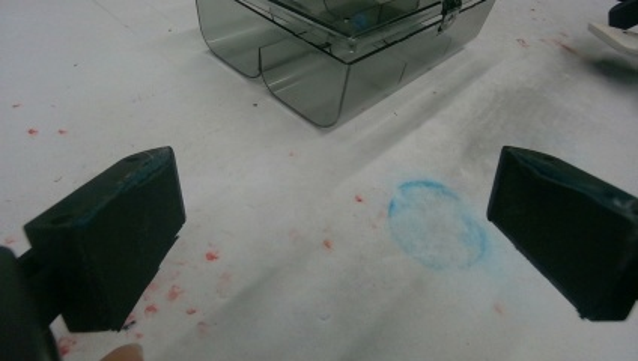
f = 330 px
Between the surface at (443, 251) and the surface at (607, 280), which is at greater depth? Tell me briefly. The surface at (443, 251) is the more distant one.
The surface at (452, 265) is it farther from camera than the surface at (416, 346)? Yes.
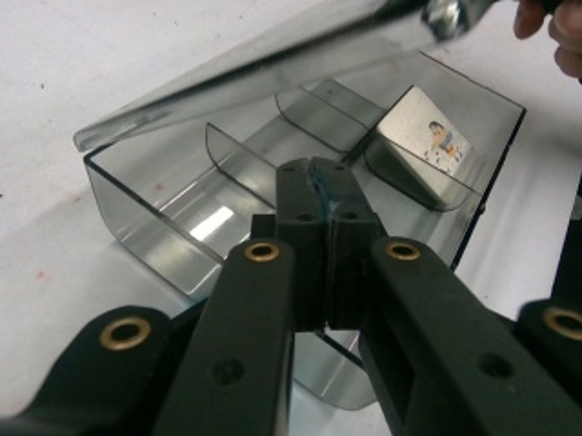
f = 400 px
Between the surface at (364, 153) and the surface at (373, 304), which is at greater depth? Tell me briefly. The surface at (364, 153) is the more distant one.
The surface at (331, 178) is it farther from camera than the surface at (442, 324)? Yes.
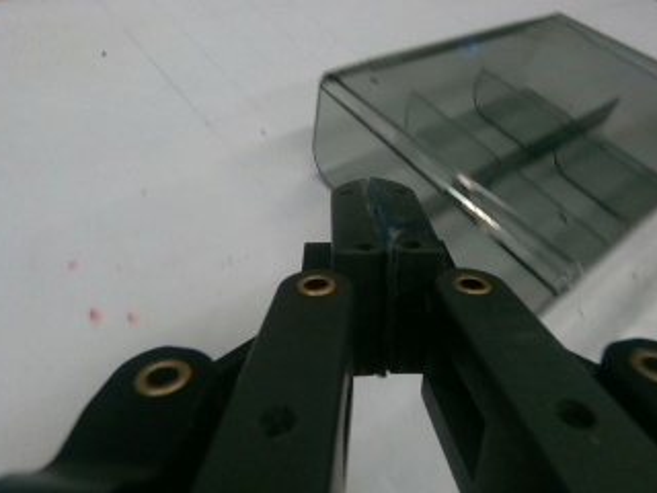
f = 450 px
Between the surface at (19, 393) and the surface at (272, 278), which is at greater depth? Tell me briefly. The surface at (272, 278) is the more distant one.
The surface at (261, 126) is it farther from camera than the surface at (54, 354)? Yes.
